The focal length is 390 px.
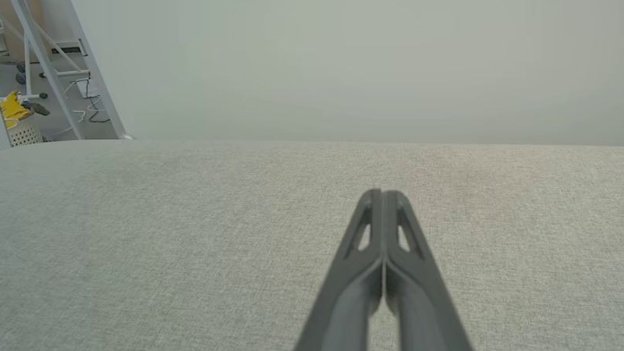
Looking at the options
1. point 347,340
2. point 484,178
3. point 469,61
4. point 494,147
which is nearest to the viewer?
point 347,340

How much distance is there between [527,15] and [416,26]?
0.17 metres

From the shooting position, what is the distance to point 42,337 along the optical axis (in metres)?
0.28

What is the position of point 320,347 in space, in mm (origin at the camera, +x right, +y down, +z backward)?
(1, 27, -62)

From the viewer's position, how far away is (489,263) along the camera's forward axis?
0.27 metres

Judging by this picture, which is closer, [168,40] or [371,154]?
[371,154]

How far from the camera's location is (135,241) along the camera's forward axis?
354 mm

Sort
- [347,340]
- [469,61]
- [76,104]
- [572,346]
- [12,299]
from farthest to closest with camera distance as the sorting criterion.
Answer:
[76,104]
[469,61]
[12,299]
[572,346]
[347,340]

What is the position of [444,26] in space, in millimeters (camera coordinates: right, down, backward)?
(203, -232, -563)

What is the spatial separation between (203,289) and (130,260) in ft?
0.26

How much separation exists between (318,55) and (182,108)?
1.083 ft

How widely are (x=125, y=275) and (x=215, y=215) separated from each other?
0.280 ft

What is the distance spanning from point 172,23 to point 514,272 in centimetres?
70.7

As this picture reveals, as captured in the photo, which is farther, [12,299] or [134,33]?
[134,33]

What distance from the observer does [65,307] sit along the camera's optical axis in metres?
0.30

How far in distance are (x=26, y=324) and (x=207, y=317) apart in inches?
5.26

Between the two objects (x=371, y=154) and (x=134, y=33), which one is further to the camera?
(x=134, y=33)

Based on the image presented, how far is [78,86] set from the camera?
2.37 metres

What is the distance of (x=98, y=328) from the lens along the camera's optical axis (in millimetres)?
282

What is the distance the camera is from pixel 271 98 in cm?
74.2

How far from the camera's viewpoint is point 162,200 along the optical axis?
1.337ft

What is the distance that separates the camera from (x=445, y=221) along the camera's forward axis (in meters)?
0.31

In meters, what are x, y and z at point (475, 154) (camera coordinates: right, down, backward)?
(0.188, -0.024, -0.420)
